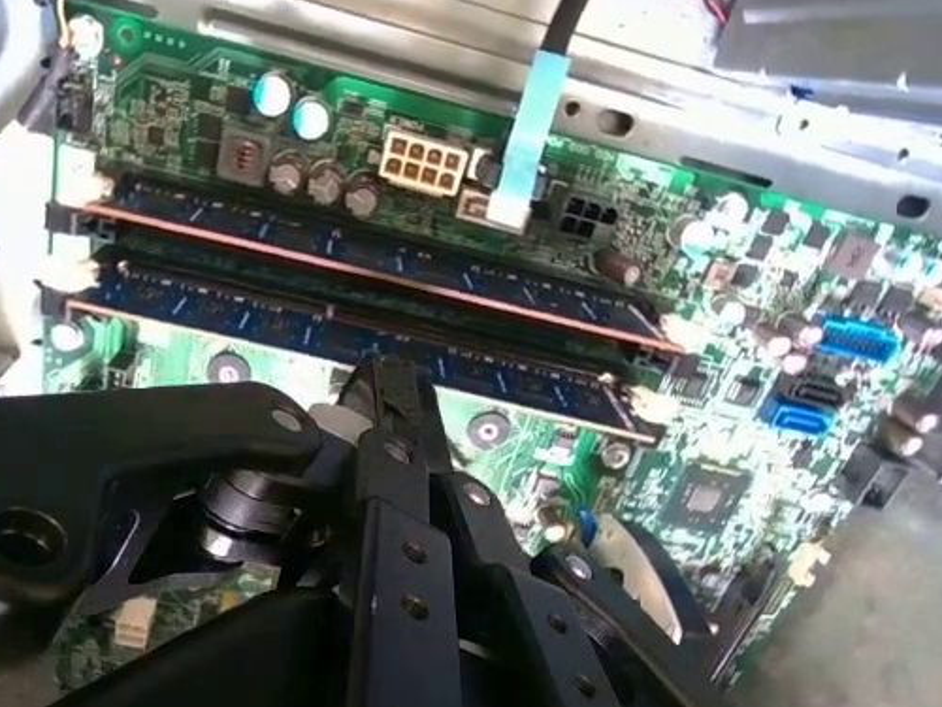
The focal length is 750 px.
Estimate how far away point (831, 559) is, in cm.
23.6
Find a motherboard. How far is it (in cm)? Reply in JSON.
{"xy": [334, 197], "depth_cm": 17.2}
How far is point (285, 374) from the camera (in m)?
0.205
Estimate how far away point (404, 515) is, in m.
0.098
